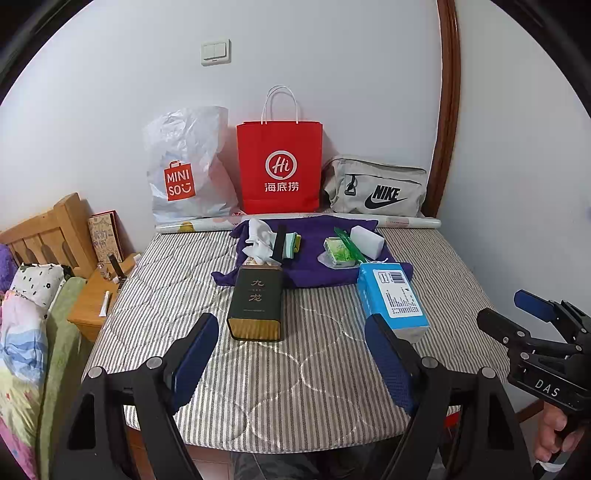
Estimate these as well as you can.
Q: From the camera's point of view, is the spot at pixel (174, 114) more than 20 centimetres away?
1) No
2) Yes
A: 2
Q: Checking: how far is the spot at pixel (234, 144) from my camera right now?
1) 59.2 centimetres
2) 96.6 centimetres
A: 1
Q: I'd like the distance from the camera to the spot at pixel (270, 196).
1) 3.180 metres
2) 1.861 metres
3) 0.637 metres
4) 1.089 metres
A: 3
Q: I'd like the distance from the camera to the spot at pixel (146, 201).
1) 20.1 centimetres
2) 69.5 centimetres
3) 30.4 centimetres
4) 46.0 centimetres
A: 2
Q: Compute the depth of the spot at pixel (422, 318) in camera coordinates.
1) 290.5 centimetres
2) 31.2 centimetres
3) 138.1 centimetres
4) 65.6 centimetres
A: 2
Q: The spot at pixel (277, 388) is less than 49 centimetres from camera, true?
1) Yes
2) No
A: 1
